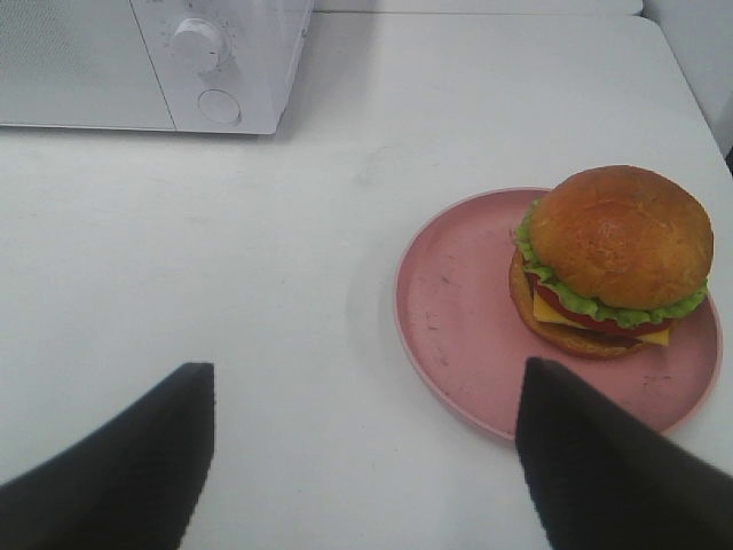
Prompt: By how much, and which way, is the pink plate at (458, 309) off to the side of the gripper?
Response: 7 centimeters right

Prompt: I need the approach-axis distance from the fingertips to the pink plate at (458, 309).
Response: 24 centimeters

